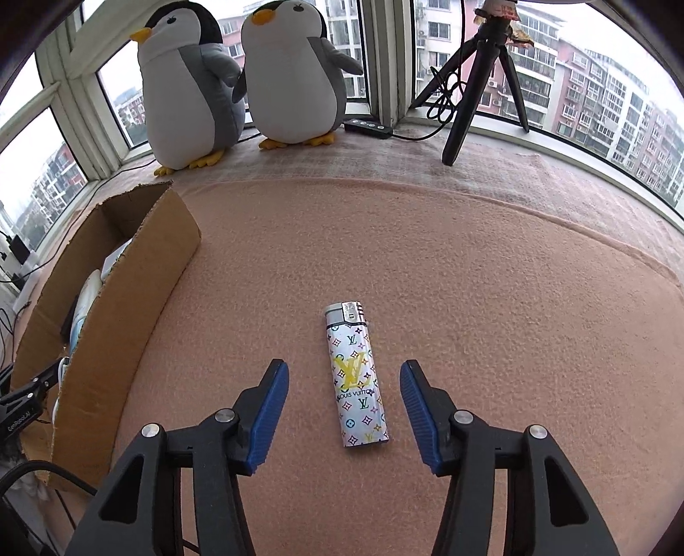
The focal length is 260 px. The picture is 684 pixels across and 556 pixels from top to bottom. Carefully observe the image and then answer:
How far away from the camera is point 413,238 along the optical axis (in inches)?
7.50

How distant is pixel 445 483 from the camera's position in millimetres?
103

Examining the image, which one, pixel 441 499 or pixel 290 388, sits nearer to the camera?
pixel 441 499

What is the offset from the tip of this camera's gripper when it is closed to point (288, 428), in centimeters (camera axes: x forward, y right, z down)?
(-0.1, -3.1, 3.5)

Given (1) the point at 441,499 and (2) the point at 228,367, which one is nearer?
(1) the point at 441,499

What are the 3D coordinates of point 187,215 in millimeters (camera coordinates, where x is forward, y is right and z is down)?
(186, -131, -68)

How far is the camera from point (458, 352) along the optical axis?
0.141m

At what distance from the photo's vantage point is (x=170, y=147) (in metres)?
0.285

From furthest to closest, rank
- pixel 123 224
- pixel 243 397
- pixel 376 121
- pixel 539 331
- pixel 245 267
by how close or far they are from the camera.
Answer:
pixel 376 121 > pixel 123 224 > pixel 245 267 > pixel 539 331 > pixel 243 397

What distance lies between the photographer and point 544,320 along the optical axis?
0.468 ft

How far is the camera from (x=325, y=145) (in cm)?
29.3

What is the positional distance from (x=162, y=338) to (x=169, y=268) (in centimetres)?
5.6

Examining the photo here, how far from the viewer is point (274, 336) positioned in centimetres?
15.9

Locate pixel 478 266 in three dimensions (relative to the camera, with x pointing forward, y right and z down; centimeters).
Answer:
(17.2, 9.7, -2.2)

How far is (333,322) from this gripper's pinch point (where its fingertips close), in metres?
0.030

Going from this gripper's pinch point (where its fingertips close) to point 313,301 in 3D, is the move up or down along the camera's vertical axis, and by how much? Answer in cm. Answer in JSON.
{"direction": "up", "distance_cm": 3.3}

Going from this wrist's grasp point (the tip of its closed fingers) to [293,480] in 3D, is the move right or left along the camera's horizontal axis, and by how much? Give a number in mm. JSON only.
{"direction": "left", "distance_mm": 27}

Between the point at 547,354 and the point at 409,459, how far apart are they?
110 mm

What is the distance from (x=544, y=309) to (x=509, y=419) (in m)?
0.083

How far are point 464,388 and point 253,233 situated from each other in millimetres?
196

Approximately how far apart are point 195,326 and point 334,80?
11.72 inches

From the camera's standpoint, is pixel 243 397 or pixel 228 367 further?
pixel 228 367

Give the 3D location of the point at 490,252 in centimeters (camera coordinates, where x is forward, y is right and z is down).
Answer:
(17.8, 11.3, -3.4)

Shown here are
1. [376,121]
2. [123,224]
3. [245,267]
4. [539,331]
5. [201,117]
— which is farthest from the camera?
[376,121]

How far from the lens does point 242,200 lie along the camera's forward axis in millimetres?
243

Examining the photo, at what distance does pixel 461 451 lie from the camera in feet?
0.204

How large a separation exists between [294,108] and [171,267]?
0.225 metres
